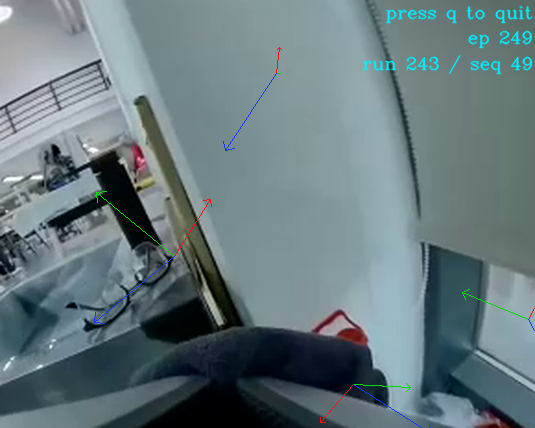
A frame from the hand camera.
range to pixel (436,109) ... 0.232 m
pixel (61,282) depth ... 0.585 m
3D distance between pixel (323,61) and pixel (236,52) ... 0.085 m
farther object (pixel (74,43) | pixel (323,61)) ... Pixel (74,43)
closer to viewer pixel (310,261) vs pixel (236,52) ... Pixel (236,52)
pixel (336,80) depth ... 0.260 m
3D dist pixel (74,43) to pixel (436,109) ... 8.369 m
